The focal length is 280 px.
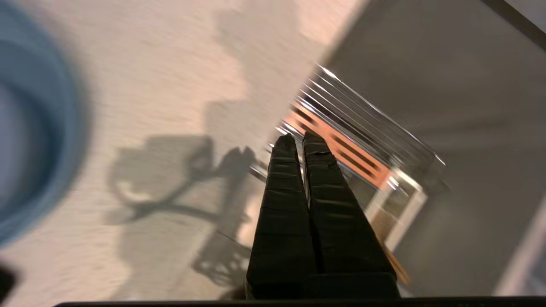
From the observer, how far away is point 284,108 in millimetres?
282

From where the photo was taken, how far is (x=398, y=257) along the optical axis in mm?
530

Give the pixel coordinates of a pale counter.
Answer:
[162, 76]
